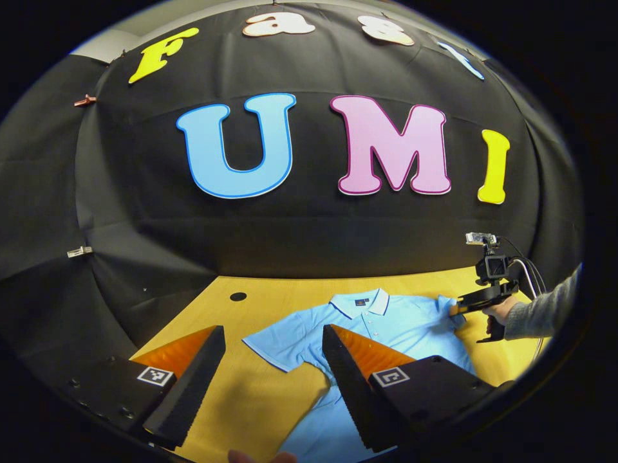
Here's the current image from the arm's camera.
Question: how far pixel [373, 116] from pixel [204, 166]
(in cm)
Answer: around 47.8 cm

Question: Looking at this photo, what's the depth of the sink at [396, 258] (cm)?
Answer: not in the image

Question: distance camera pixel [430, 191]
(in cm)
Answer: around 50.8 cm

